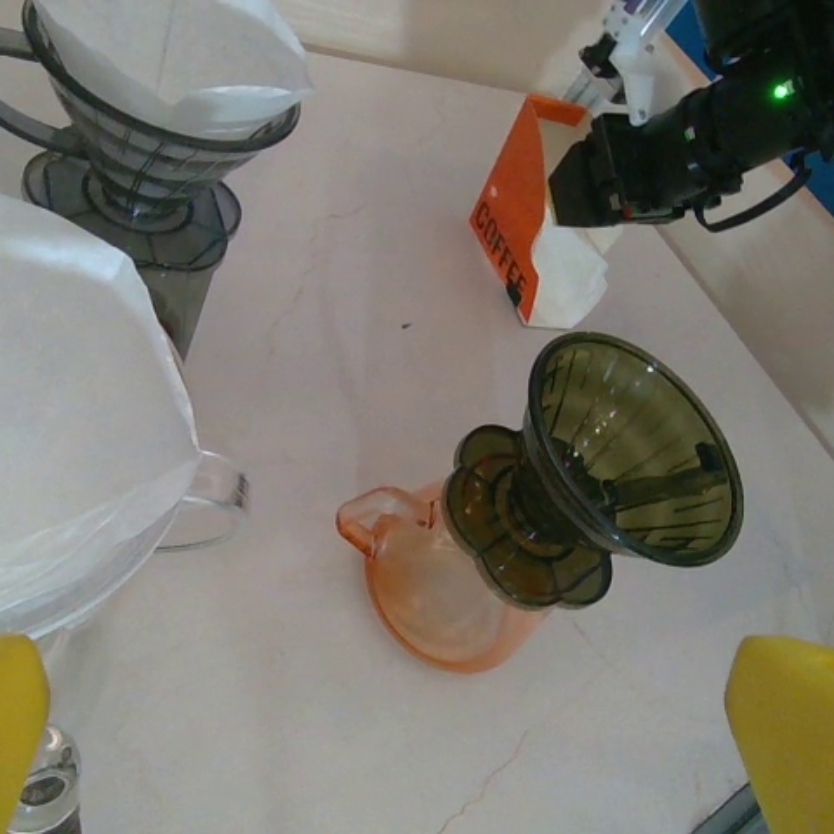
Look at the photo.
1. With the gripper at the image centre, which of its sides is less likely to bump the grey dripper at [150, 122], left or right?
Right
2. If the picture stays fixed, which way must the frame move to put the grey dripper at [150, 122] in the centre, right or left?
Left
